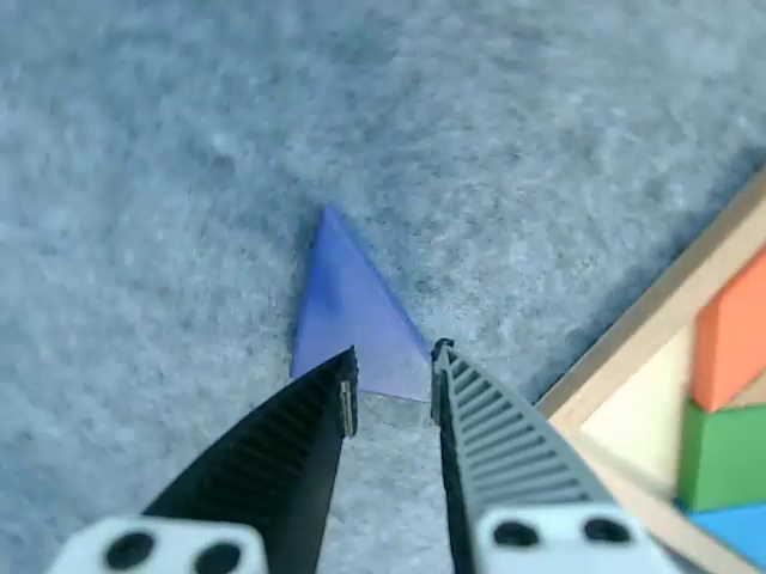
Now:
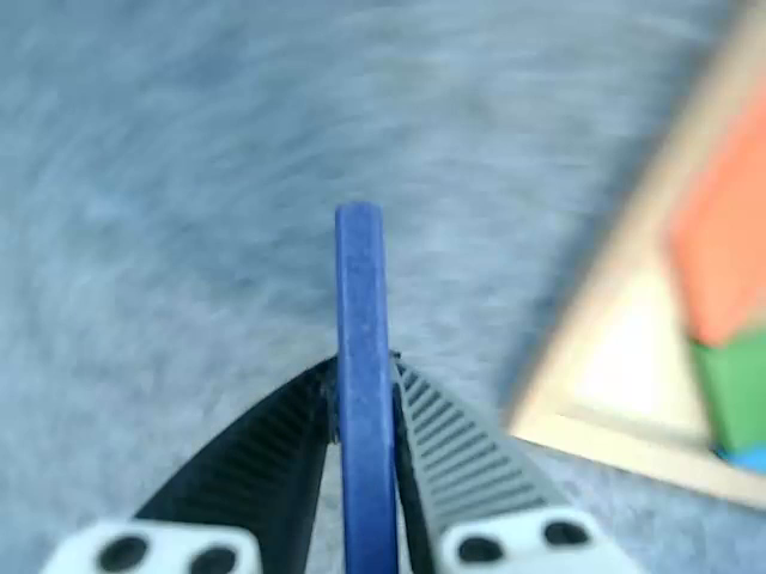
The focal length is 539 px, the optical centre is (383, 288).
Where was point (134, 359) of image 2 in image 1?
[193, 289]
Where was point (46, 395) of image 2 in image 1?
[93, 300]
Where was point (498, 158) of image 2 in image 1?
[580, 198]
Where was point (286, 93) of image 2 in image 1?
[422, 90]
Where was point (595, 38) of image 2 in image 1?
[690, 123]
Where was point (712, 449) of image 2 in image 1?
[674, 498]
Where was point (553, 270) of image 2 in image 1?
[593, 308]
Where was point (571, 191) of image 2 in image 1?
[630, 244]
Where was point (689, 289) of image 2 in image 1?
[700, 354]
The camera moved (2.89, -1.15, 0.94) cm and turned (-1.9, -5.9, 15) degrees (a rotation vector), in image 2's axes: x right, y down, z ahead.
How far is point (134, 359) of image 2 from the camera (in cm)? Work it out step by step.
Match in image 1: (193, 289)
Lens distortion: small
Without the rotation = (193, 289) rotated by (1.9, 5.9, -15) degrees = (257, 312)
Disparity in x = 257 − 134 = 123 px
Pixels from centre = 257 − 383 = -126 px
Depth = (focal length × move right − pixels from centre × move ahead) / disparity = (539 × 2.89 − (-126) × 0.94) / 123 = (1557.71 − (-118.44)) / 123 = 1676.15 / 123 = 13.6 cm
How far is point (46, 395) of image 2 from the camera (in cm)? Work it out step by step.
Match in image 1: (93, 300)
Lens distortion: small
Without the rotation = (93, 300) rotated by (1.9, 5.9, -15) degrees = (171, 346)
Disparity in x = 171 − 46 = 125 px
Pixels from centre = 171 − 383 = -212 px
Depth = (focal length × move right − pixels from centre × move ahead) / disparity = (539 × 2.89 − (-212) × 0.94) / 125 = (1557.71 − (-199.28)) / 125 = 1756.99 / 125 = 14.1 cm
